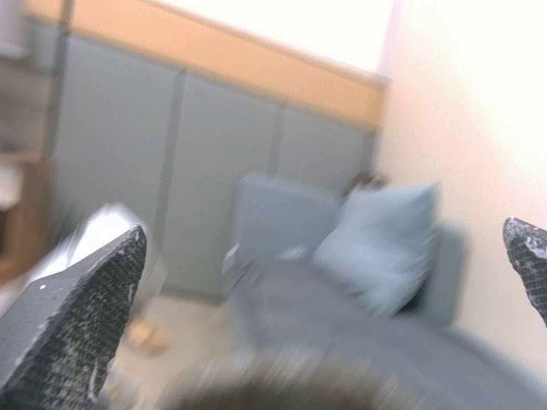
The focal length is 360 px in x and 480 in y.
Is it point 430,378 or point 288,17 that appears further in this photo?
point 288,17

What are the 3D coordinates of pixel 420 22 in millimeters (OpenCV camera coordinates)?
(624, -583, 1494)

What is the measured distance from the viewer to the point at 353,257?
1264 mm

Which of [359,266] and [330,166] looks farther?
[330,166]

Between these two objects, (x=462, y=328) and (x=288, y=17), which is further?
(x=288, y=17)

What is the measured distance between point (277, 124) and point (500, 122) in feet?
3.373

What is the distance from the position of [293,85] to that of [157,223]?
843 mm

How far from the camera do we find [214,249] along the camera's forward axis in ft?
5.905

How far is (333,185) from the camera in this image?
6.130 feet

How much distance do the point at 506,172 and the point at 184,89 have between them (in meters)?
1.364

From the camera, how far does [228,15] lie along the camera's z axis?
69.73 inches

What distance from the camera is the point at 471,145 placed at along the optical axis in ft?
3.792

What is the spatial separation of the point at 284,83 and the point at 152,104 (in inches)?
25.14

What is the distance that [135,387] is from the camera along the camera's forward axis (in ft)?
3.490

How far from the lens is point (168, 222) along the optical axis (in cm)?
175.9

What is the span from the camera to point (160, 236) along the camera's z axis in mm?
1758

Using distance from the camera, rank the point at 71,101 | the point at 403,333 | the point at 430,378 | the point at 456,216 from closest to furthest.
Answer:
the point at 430,378
the point at 403,333
the point at 456,216
the point at 71,101

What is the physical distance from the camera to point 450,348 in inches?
36.14

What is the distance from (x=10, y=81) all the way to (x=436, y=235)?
1.812m

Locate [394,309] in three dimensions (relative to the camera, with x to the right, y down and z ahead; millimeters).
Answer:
(377, 244, 1085)

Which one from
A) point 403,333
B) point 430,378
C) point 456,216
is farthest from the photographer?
point 456,216

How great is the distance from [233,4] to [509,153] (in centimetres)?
132.6

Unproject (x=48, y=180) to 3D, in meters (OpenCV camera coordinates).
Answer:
(-0.979, -0.079, 1.606)
